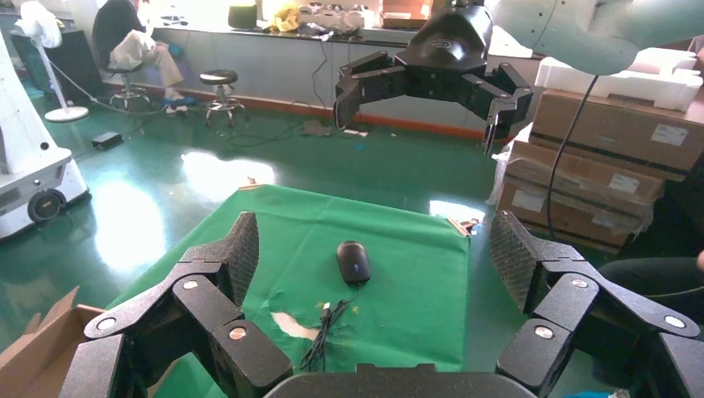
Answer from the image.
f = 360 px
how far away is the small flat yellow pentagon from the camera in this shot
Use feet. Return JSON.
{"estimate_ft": null}
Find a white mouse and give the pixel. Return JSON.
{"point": null}
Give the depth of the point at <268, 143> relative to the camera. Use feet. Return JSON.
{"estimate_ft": 9.3}
